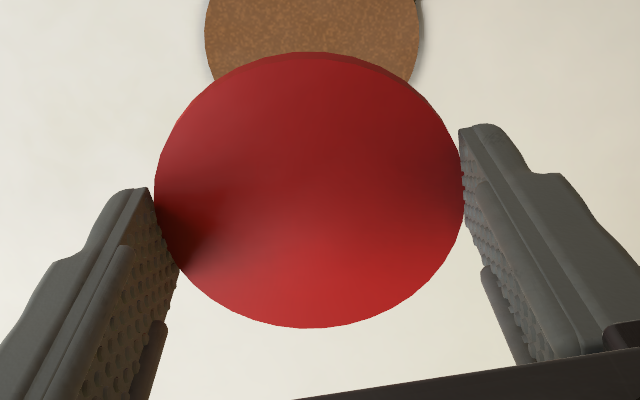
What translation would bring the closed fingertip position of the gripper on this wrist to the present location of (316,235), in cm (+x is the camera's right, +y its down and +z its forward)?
(0.2, 0.8, -0.6)

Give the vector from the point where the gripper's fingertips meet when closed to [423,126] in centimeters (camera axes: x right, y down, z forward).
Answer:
(2.7, -1.8, -1.6)

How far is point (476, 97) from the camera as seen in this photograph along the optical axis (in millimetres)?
348

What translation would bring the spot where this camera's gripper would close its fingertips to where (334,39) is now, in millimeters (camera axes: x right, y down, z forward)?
(11, -91, 170)

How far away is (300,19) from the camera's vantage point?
318 mm

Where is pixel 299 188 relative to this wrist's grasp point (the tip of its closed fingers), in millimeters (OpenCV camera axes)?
(-2, -4, -13)

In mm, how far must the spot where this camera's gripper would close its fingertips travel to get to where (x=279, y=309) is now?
33

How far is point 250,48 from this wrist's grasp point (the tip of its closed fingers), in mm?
195

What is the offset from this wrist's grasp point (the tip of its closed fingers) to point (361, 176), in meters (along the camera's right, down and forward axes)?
(0.013, -0.007, -0.013)

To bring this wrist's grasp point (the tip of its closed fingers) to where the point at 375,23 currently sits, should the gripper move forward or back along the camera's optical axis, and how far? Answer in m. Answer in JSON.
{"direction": "forward", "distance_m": 0.166}

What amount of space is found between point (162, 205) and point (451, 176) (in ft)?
0.241

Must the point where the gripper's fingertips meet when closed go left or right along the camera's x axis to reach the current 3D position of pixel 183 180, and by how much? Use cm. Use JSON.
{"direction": "left", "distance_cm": 3.1}

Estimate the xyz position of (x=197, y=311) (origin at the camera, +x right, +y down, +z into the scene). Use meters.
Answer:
(-0.090, 0.082, 0.424)

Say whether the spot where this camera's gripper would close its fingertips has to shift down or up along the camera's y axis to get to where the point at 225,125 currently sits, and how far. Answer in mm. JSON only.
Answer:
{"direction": "up", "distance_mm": 18}

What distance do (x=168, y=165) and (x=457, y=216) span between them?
75 mm

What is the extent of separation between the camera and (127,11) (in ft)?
1.044

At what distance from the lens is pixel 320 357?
0.450 m

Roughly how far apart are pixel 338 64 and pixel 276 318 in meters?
0.076

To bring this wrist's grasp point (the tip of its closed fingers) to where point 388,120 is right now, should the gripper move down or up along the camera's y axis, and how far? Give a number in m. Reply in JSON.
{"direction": "up", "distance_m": 0.020}

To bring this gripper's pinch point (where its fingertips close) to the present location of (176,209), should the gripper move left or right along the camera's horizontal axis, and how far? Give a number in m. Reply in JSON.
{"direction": "left", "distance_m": 0.034}
